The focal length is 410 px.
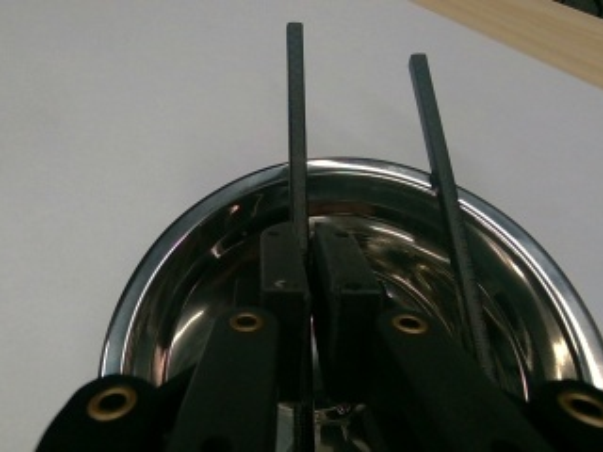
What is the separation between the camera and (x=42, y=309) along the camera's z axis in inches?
6.93

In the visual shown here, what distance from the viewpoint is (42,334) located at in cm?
17.0

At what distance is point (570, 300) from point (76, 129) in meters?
0.254

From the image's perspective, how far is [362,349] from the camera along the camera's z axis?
0.075 m

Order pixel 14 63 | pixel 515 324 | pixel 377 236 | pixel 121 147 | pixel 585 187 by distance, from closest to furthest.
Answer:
pixel 515 324
pixel 377 236
pixel 585 187
pixel 121 147
pixel 14 63

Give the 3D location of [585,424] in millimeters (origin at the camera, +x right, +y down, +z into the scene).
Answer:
(35, 25, 55)

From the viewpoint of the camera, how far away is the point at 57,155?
0.226 m

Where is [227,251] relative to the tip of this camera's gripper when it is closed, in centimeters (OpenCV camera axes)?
(-2.4, 0.2, 2.7)

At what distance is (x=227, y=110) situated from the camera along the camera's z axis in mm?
241

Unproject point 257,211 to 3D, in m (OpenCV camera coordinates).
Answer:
(-0.016, -0.005, 0.142)

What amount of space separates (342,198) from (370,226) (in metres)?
0.015

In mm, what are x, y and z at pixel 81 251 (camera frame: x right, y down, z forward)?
(-108, 13, 192)

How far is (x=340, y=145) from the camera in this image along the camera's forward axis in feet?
0.734

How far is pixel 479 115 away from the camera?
233mm

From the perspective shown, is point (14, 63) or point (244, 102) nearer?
point (244, 102)

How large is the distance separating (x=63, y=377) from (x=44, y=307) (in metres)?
0.036

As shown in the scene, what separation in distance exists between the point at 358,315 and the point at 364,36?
24.6 cm

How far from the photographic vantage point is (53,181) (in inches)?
8.47

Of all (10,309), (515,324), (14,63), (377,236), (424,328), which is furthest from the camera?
(14,63)

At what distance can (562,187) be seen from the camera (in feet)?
0.678

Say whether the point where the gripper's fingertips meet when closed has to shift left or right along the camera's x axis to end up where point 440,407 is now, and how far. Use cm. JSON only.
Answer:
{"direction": "right", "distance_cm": 1.9}

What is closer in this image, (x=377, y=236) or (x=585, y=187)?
(x=377, y=236)

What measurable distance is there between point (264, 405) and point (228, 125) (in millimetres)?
204

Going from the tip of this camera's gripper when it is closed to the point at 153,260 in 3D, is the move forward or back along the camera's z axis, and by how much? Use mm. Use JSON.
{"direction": "forward", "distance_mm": 19}

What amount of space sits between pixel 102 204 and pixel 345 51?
0.176 metres

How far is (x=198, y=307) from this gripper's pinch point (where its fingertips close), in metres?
0.044

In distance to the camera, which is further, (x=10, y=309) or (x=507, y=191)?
(x=507, y=191)
